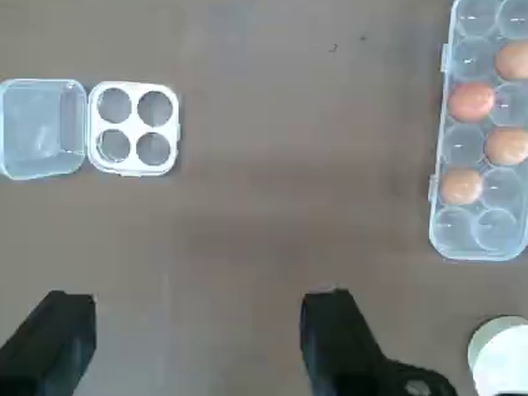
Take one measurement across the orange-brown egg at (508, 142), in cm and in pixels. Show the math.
Real span ≈ 4.1 cm
Endpoints: (508, 128), (508, 165)
Apparent span = 165 − 128 = 37 px
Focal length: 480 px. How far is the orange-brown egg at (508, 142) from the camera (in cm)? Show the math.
Distance from the camera = focal length × real span / apparent span = 480 × 4.1 / 37 = 53.2 cm
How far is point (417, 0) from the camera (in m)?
0.539
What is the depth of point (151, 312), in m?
0.611
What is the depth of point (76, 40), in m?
0.562
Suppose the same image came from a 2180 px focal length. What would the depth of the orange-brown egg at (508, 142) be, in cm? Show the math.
Distance from the camera = focal length × real span / apparent span = 2180 × 4.1 / 37 = 241.6 cm
